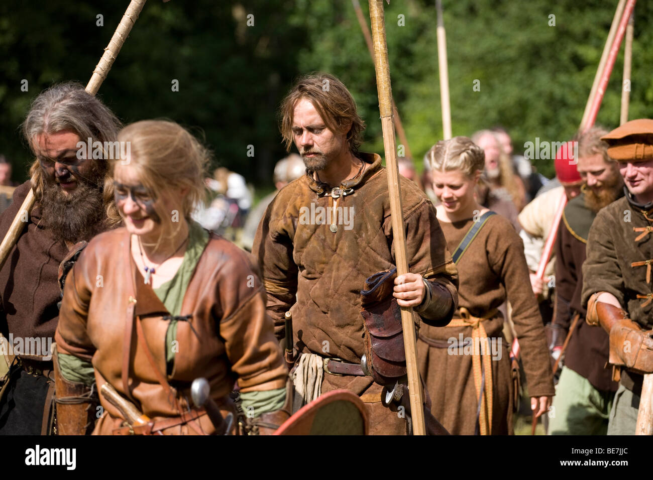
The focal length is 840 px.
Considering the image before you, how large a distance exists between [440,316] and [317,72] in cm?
137

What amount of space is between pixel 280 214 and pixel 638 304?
70.5 inches

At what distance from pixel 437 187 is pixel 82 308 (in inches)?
102

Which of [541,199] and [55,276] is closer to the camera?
[55,276]

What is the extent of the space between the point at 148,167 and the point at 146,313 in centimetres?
44

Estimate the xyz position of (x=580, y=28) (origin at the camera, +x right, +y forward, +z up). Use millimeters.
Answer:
(4411, 14672, 3669)

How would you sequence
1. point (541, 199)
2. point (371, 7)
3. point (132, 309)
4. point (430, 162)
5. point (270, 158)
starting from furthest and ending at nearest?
point (270, 158) > point (541, 199) > point (430, 162) > point (371, 7) > point (132, 309)

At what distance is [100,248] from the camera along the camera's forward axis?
8.80 ft

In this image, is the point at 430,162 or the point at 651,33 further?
the point at 651,33

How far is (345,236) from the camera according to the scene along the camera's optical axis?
3.68 meters

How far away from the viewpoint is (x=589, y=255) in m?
4.29

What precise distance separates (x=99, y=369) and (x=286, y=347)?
54.4 inches

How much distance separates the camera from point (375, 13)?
335 centimetres

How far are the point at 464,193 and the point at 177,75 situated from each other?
2828 centimetres

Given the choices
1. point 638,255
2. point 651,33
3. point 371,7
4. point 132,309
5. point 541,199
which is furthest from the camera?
point 651,33

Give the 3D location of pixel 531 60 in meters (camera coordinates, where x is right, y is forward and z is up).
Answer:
(4.08, 16.84, 3.59)

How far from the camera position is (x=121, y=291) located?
259cm

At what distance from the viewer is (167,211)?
2.56 m

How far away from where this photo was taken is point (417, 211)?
143 inches

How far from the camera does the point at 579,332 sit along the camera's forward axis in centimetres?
518

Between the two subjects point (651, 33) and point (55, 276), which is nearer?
point (55, 276)

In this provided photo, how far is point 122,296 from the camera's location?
258 centimetres

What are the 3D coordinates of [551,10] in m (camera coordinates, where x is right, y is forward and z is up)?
(4.16, 15.62, 4.25)
